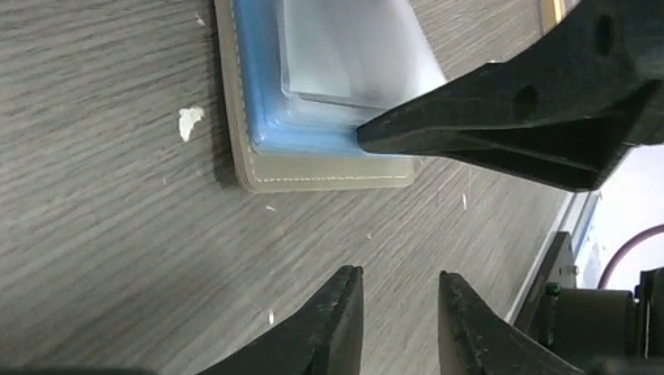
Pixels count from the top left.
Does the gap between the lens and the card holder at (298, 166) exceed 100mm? yes
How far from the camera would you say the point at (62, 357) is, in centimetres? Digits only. 12.2
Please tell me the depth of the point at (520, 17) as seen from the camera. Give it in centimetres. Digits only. 39.9
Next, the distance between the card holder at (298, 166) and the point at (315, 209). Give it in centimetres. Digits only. 2.2
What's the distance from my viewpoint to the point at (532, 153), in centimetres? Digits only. 16.3
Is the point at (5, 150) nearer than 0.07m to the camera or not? no
